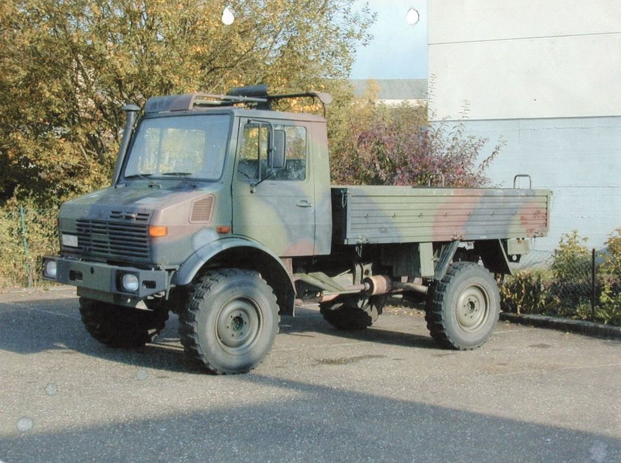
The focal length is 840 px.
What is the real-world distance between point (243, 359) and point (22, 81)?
848 cm

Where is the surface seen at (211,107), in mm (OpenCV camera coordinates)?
(-1045, -1304, 8805)

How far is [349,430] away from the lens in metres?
5.91

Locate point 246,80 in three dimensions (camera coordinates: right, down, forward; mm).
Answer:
(-1182, -2773, 15352)

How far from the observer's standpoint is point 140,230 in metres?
7.36

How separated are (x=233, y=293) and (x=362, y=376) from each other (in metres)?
1.42

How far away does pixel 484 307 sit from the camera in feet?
31.4

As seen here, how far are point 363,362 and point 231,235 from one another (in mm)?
1927

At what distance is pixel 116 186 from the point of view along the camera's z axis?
8516 mm

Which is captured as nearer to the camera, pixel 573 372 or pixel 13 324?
pixel 573 372

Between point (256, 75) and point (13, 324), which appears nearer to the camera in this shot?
point (13, 324)

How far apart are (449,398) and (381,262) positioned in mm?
2626

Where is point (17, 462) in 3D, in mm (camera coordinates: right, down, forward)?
(-1808, 1428, 5164)

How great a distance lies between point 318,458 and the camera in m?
5.30

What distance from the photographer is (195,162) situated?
315 inches

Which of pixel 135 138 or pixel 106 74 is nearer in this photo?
pixel 135 138

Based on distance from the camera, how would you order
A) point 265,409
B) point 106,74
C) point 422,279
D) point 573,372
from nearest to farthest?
point 265,409
point 573,372
point 422,279
point 106,74

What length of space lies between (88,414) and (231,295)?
1.82 meters

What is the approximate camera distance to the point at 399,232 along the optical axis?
28.3 feet

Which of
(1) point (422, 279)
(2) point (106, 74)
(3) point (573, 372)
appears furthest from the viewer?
(2) point (106, 74)

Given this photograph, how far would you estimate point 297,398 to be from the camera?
6816 mm

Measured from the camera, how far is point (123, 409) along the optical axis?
6.42m

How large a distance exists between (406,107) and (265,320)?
38.9 feet
